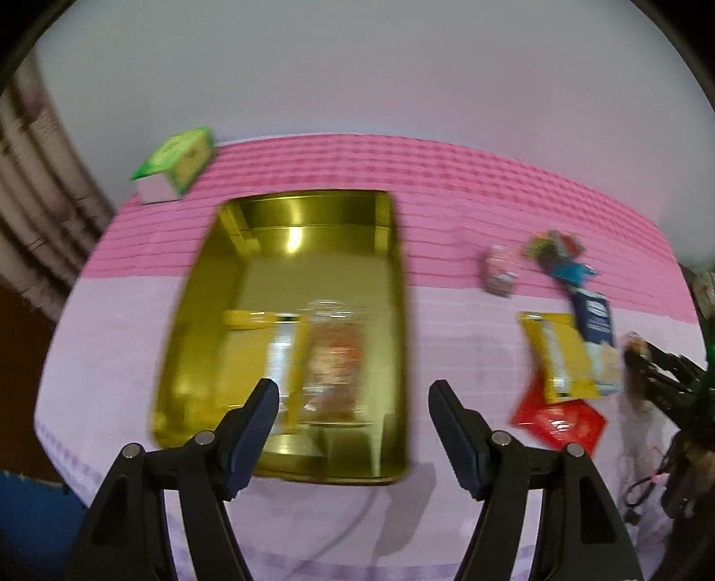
Which is nearest the camera out of point (500,457) and point (432,510)? Use a full sentence.
Answer:
Checking point (500,457) against point (432,510), the one with less depth is point (500,457).
the camera and point (540,193) more than 0.1 meters apart? (Y/N)
Answer:
Y
Which has the larger distance to the camera, point (387,342) or point (381,267)? Use a full sentence.
Answer:
As for point (387,342) and point (381,267), the farther away is point (381,267).
what is distance of point (387,263) to the camera
Use a full sentence.
Answer:
From where the picture was taken, point (387,263) is about 0.258 meters away.
Point (318,418) is how far from the camera? Use a full sentence.
Answer:
The camera is separated from point (318,418) by 0.177 meters.
What is the distance between point (432,510) and point (381,267), measured point to point? Use a full sentence.
Answer:
From point (432,510) to point (381,267) it is 0.217 meters.
